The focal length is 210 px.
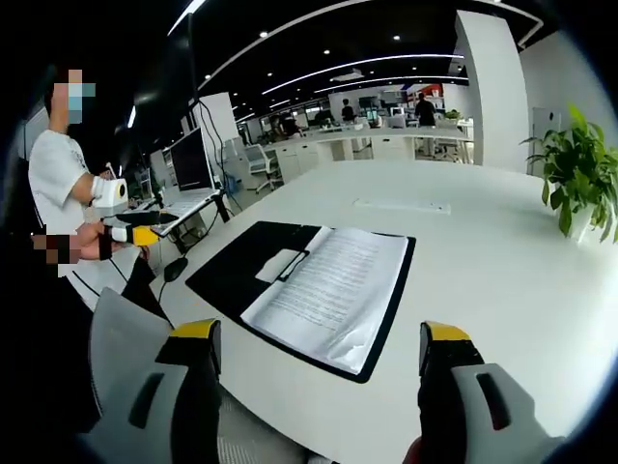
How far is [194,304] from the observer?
36.8 centimetres

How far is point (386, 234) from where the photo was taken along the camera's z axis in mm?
446

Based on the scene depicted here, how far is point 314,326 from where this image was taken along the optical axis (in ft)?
0.898

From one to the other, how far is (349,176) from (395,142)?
1.655 metres

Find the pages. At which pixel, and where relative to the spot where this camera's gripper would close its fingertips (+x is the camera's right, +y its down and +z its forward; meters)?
(333, 280), offset (0.024, 0.013, 0.219)

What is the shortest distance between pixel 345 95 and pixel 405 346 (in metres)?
6.390

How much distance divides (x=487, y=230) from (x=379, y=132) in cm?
252.0

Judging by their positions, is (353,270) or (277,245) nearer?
(353,270)

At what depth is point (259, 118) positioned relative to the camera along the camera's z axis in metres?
4.916

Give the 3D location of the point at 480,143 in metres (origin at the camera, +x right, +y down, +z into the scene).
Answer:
(2.109, -1.210, 1.794)

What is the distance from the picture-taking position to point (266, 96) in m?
4.575

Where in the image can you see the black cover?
[233,266]

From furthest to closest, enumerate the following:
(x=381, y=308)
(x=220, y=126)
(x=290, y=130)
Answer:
(x=290, y=130) > (x=220, y=126) > (x=381, y=308)

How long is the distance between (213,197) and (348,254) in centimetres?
50.1

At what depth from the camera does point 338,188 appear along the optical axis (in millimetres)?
764

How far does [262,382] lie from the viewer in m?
0.215

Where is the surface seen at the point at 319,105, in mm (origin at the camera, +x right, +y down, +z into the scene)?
(53, -3790, 5022)

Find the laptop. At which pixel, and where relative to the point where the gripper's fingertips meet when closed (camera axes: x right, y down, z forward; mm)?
(179, 203), offset (-547, -194, 536)

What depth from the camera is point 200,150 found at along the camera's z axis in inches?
22.33

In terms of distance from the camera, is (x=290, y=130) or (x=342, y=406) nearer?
(x=342, y=406)

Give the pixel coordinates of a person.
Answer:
(58, 164)
